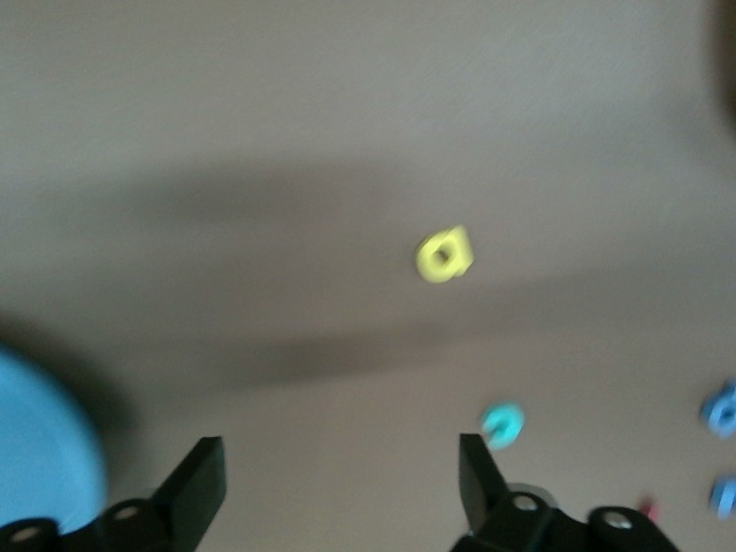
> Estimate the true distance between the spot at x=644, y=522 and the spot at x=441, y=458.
approx. 21.3 centimeters
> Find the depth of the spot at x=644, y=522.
approx. 9.8 centimeters
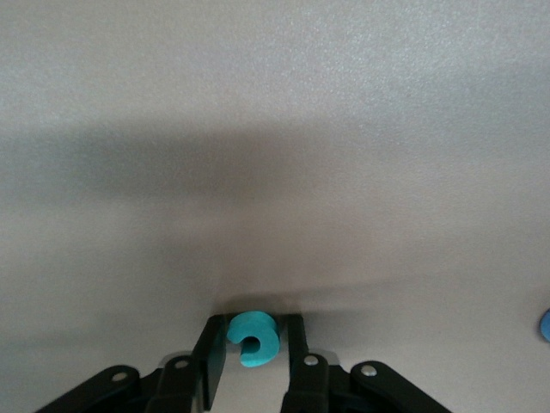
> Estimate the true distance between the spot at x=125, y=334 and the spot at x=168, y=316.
approx. 2.3 centimeters
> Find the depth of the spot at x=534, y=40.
approx. 12.3 centimeters
